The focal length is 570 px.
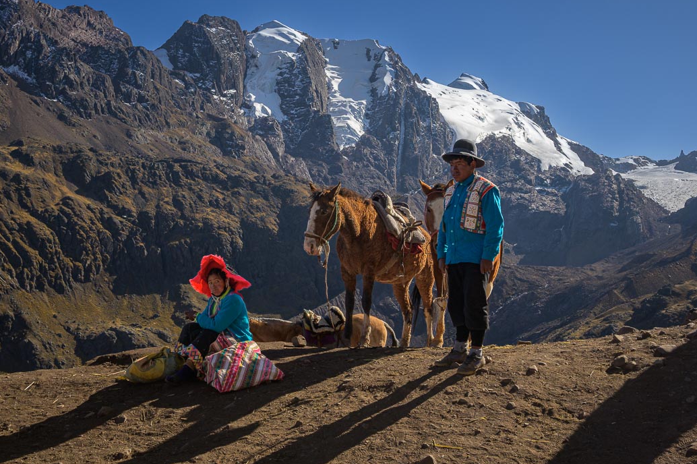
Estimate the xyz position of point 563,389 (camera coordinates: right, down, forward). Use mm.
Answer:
(2758, 2017, 7310)

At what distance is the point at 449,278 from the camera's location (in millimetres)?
8242

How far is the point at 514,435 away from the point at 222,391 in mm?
4035

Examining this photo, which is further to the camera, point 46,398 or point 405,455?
point 46,398

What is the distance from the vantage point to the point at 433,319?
13.8 meters

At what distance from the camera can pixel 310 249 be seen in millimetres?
10343

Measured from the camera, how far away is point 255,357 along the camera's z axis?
28.1 ft

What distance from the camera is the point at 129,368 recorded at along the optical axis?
886 cm

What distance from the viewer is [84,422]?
7.45m

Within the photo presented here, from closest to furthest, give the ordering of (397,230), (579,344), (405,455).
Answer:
(405,455) → (579,344) → (397,230)

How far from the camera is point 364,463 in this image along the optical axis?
5.87m

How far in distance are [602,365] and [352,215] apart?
16.8 feet

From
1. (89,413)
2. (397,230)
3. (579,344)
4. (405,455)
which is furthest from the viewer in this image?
(397,230)

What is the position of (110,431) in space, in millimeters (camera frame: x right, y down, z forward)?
(-2931, 2467, 7077)

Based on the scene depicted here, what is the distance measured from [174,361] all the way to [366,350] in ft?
11.4

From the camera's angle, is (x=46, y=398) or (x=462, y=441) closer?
(x=462, y=441)

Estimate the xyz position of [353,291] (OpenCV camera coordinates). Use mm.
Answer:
(108, 1247, 12051)

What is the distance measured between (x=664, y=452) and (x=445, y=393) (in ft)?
8.37

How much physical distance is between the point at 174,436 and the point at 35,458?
1476 mm

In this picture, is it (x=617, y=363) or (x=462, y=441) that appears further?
(x=617, y=363)

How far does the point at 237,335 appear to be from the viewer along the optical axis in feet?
29.1

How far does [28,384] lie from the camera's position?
30.6 feet

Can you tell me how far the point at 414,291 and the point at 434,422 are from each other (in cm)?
799
